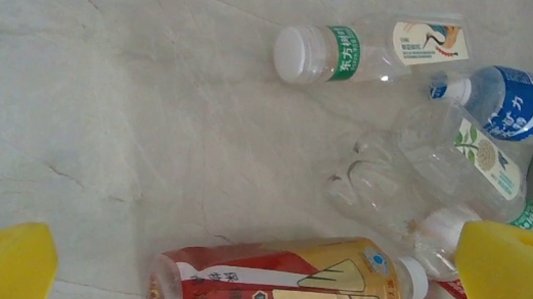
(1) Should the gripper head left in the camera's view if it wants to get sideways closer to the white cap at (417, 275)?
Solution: no
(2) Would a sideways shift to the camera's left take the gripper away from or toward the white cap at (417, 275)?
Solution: away from
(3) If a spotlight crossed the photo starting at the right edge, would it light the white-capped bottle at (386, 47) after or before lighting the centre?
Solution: before
